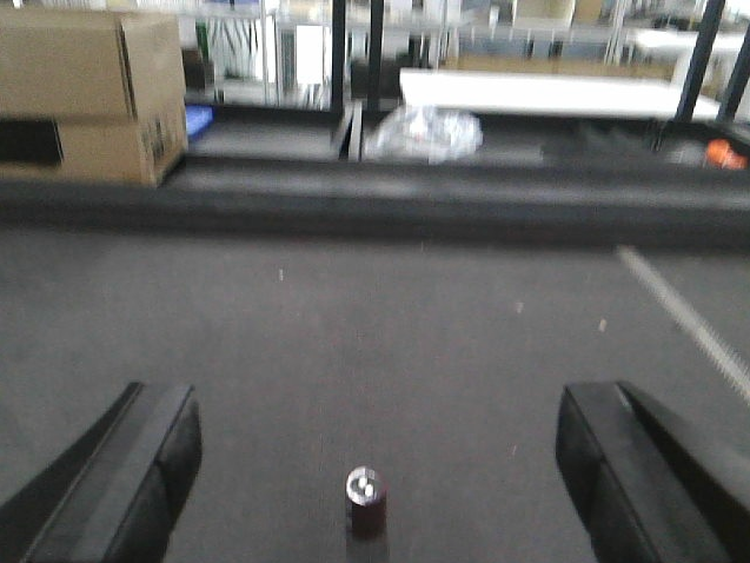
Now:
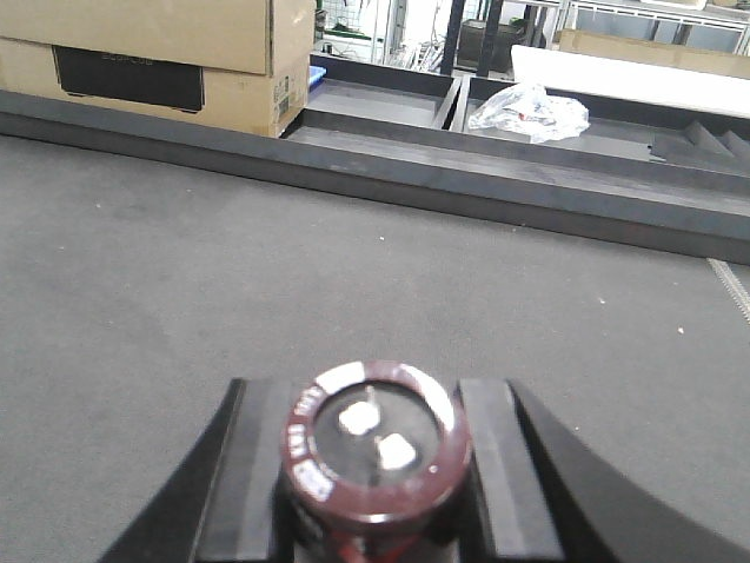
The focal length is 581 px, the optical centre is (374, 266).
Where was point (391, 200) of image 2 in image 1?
[288, 234]
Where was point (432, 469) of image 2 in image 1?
out of view
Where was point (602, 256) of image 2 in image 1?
[512, 261]
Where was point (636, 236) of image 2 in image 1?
[542, 236]
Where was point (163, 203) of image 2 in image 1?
[21, 272]
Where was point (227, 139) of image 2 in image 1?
[94, 192]
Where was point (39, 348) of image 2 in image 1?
out of view
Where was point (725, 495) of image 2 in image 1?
hidden
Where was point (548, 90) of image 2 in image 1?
[438, 109]
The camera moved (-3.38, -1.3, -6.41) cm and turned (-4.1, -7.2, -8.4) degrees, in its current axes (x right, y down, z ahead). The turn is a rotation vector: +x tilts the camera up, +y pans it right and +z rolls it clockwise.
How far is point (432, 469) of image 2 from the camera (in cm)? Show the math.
In image 1: out of view, so can't triangulate
Depth ≈ 8.7 cm
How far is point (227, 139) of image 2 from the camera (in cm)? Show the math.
In image 1: (94, 192)
Lens distortion: small
Without the rotation = (94, 192) rotated by (4.1, 7.2, 8.4) degrees = (192, 120)
Shift in x = 192 − 227 = -35 px
Pixels from centre = 192 − 374 = -182 px
Depth = (focal length × move right − pixels from centre × move ahead) / shift = (581 × (-3.38) − (-182) × (-6.41)) / (-35) = (-1963.78 − 1166.62) / (-35) = -3130.4 / (-35) = 89.4 cm
